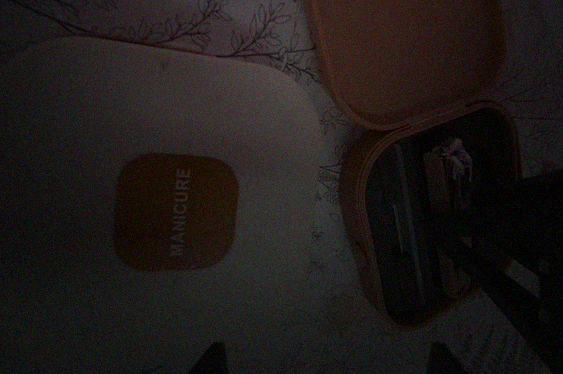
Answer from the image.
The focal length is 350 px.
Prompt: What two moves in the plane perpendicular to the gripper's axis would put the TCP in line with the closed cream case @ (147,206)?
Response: Approximately 6.2 cm to the left and 2.1 cm up.

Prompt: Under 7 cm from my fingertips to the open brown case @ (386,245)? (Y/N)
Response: N

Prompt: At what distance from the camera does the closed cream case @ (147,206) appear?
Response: Somewhere near 11.7 cm.

